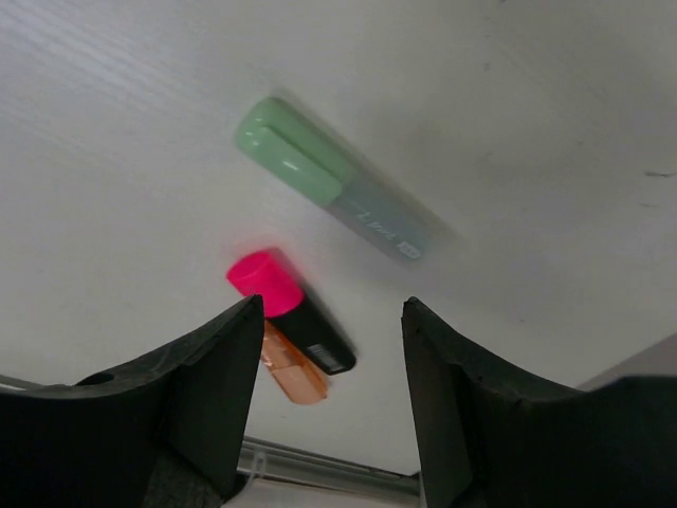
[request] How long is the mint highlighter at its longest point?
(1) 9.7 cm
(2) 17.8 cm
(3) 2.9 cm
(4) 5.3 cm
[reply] (1) 9.7 cm
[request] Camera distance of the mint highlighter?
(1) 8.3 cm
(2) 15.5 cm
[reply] (2) 15.5 cm
